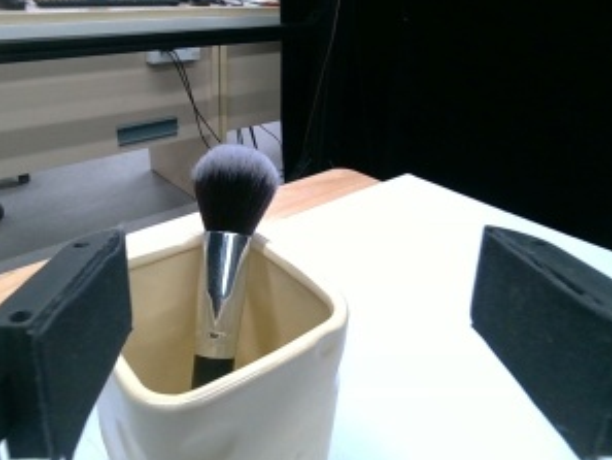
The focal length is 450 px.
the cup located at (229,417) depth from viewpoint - 12.7 centimeters
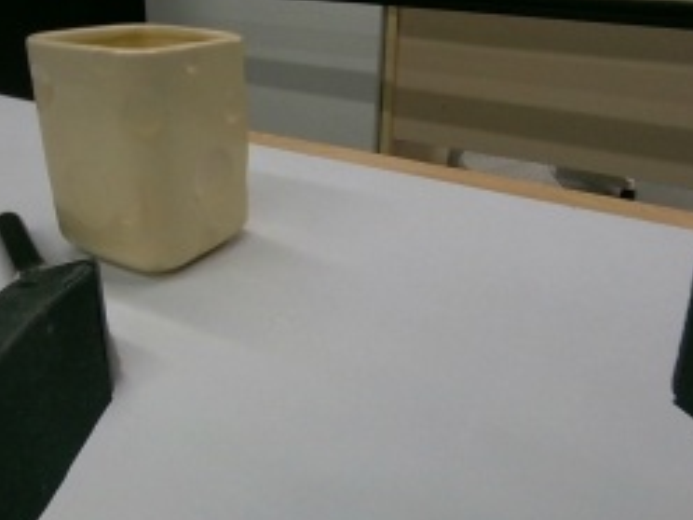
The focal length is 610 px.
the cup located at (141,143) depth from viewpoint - 26.3 centimeters
